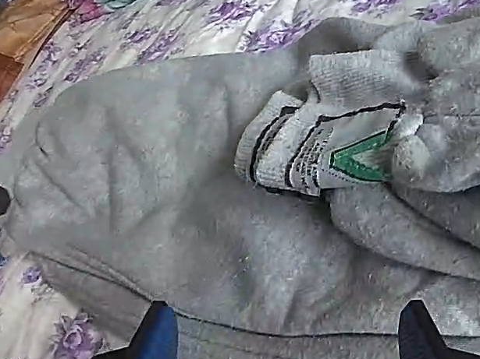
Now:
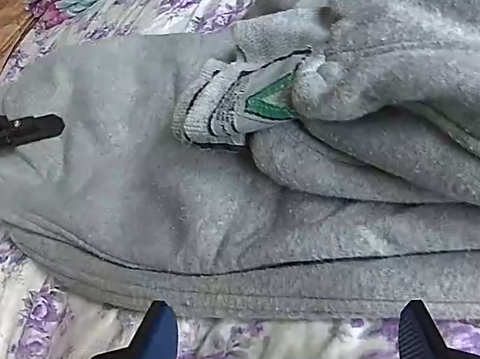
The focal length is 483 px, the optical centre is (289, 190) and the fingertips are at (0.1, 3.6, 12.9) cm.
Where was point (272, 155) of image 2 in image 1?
[355, 215]
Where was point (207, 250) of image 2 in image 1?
[276, 309]
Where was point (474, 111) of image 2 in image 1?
out of view
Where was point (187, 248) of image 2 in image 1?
[254, 304]
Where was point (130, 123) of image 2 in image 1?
[178, 151]
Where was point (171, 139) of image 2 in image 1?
[230, 175]
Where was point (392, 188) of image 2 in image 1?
out of view
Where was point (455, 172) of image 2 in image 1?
out of view
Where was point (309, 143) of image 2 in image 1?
[396, 207]
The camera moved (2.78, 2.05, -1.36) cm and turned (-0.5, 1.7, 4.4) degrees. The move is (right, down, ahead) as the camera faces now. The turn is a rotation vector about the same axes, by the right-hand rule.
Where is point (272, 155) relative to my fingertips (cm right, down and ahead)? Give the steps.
In image 1: (355, 215)
Lens distortion: small
Without the rotation = (355, 215) rotated by (0.5, -1.7, -4.4) degrees = (342, 206)
Shift in x = 342 - 272 = 70 px
Pixels from centre = 342 - 289 = 53 px
Depth = (focal length * move right - pixels from centre * move ahead) / shift = (483 * 2.78 - 53 * (-1.36)) / 70 = (1342.74 - (-72.08)) / 70 = 1414.82 / 70 = 20.2 cm
Right of the camera = (x - centre x) * depth / focal length = (272 - 289) * 20.2 / 483 = -0.7 cm
Down from the camera = (y - centre y) * depth / focal length = (155 - 190) * 20.2 / 483 = -1.5 cm
From the fingertips = (right, down, depth) - fingertips = (-0.7, -1.5, 20.2) - (0.1, 3.6, 12.9) = (-0.8, -5.1, 7.3) cm
Between the fingers? no
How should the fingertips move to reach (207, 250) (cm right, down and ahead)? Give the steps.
In image 1: (276, 309)
Lens distortion: small
Without the rotation = (276, 309) rotated by (0.5, -1.7, -4.4) degrees = (271, 306)
Shift in x = 271 - 207 = 64 px
Pixels from centre = 271 - 289 = -18 px
Depth = (focal length * move right - pixels from centre * move ahead) / shift = (483 * 2.78 - (-18) * (-1.36)) / 64 = (1342.74 - 24.48) / 64 = 1318.26 / 64 = 20.6 cm
Right of the camera = (x - centre x) * depth / focal length = (207 - 289) * 20.6 / 483 = -3.5 cm
Down from the camera = (y - centre y) * depth / focal length = (250 - 190) * 20.6 / 483 = 2.6 cm
From the fingertips = (right, down, depth) - fingertips = (-3.5, 2.6, 20.6) - (0.1, 3.6, 12.9) = (-3.6, -1.0, 7.7) cm
Between the fingers? no
